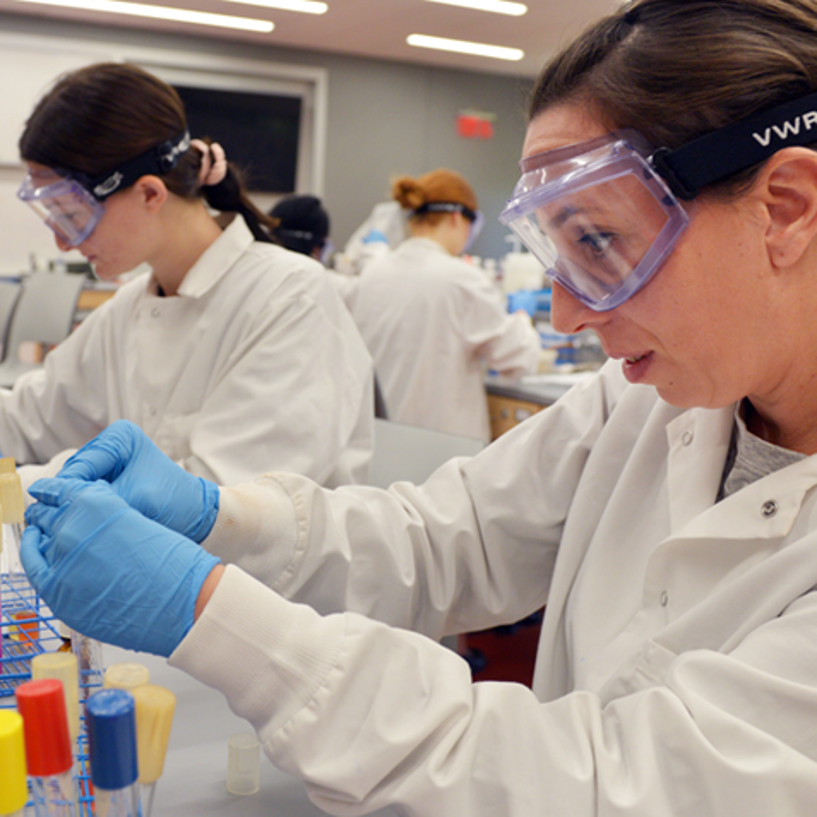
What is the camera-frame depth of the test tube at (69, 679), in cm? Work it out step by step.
Opposite edges: (65, 651), (72, 744)
Physical size across the view ≈ 6.2 cm
Size in pixels = sqrt((72 - 65)^2 + (744 - 651)^2) = 93 px
Focal length ≈ 960 px
Distance from the camera = focal length * physical size / size in pixels = 960 * 6.2 / 93 = 64.0 cm
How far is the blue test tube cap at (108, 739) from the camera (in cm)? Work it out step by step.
Opposite edges: (109, 689), (114, 789)
Physical size across the view ≈ 5.8 cm
Size in pixels = sqrt((114 - 109)^2 + (789 - 689)^2) = 100 px
Distance from the camera = focal length * physical size / size in pixels = 960 * 5.8 / 100 = 55.7 cm
